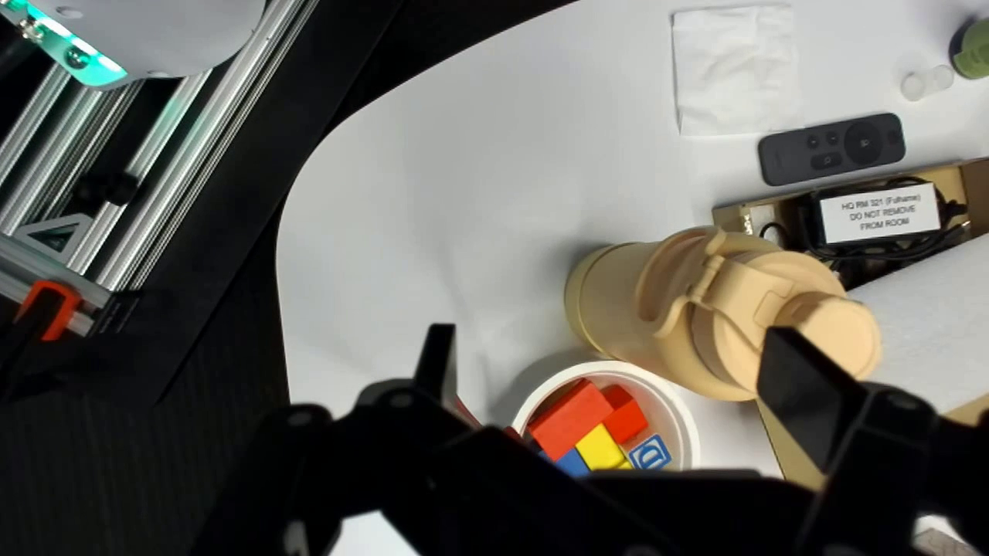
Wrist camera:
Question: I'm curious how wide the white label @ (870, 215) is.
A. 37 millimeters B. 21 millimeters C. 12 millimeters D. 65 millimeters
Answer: A

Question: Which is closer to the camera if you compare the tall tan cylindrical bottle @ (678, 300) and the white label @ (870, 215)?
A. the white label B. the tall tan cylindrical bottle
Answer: B

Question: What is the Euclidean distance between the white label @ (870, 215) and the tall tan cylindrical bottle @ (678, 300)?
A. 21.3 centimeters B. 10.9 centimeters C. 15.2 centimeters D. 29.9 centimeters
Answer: D

